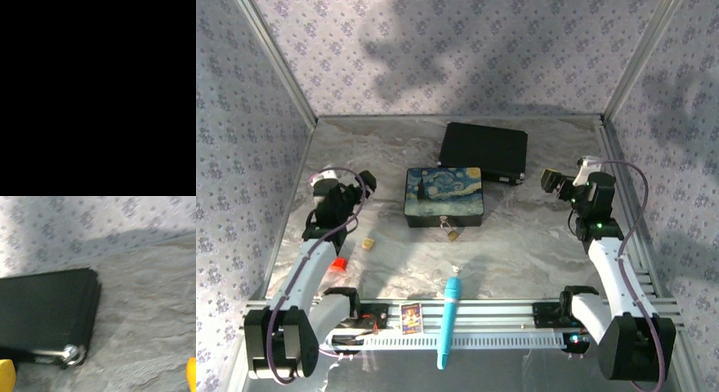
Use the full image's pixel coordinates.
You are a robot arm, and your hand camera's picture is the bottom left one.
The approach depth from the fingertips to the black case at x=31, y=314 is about 0.224 metres.
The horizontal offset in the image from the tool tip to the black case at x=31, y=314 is 0.129 metres to the left.
